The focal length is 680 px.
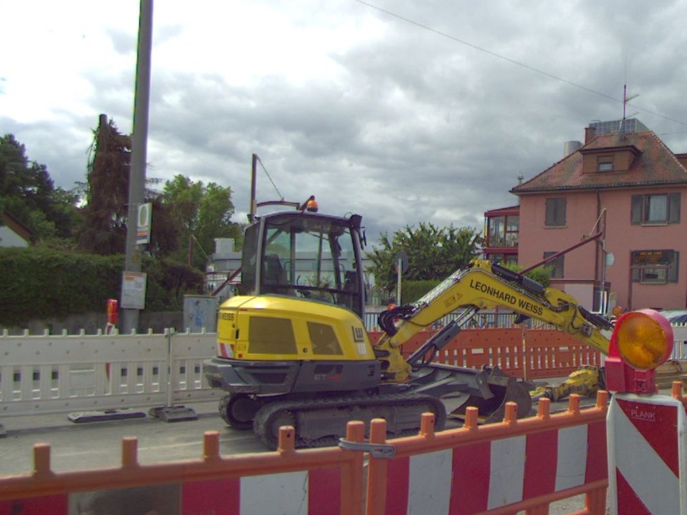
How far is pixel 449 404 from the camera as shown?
895 cm

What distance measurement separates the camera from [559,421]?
8.07 metres

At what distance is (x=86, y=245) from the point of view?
19.2 meters

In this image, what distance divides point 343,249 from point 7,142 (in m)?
81.3

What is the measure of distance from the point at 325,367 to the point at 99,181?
14.1m

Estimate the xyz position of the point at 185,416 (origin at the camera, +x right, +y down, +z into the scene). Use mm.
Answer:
(-2000, 1949, 8769)

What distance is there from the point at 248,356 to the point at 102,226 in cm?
1348

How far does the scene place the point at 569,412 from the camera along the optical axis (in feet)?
26.9

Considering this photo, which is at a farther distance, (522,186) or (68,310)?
(522,186)

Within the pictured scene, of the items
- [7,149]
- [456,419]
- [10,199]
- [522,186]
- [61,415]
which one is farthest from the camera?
[7,149]

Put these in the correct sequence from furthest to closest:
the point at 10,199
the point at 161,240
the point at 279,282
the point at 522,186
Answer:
the point at 10,199 > the point at 522,186 > the point at 161,240 > the point at 279,282

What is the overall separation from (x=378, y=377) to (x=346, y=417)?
0.96 metres

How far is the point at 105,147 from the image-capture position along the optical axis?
784 inches

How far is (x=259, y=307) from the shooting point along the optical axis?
7.07m

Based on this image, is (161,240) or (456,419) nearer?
(456,419)

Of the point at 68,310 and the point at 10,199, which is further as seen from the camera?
the point at 10,199

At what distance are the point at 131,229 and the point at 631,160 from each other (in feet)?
93.1

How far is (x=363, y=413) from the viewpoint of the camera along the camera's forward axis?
734cm

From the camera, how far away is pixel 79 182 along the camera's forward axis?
2007cm

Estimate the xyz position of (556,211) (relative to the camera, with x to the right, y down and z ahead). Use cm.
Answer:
(1176, -244, 3701)

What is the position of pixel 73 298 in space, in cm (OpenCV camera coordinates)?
(-629, 96, 1648)

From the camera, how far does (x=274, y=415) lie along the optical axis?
6.89 m

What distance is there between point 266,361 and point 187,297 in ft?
35.6
